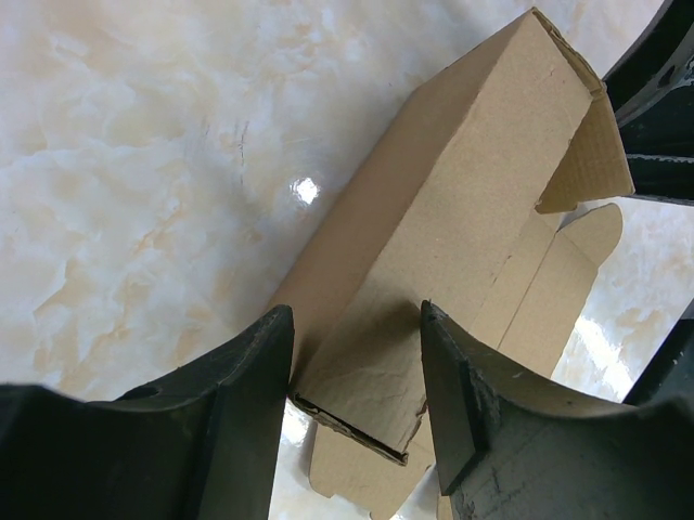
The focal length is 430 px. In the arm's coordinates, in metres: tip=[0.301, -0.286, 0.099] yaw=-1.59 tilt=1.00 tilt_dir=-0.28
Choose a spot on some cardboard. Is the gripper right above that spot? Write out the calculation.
Cardboard: pixel (510, 134)
Going straight down, the gripper lands at: (355, 315)
Gap right in the picture: about 0.061 m
Gap up in the picture: about 0.069 m
Picture right, in the arm's axes = (cos(yaw), sin(yaw)) = (cos(-1.59), sin(-1.59)) = (-0.019, -1.000)
Picture up, in the arm's axes = (-sin(yaw), cos(yaw)) = (1.000, -0.019)
Move = gap right * picture right + gap up * picture up = 0.061 * (-0.019, -1.000) + 0.069 * (1.000, -0.019) = (0.068, -0.062) m
New position = tip + move = (0.301, -0.286) + (0.068, -0.062) = (0.369, -0.348) m
Length of the move = sqrt(0.068^2 + (-0.062)^2) = 0.092 m
Lined up (within 0.02 m)? 0.092 >= 0.02, so no
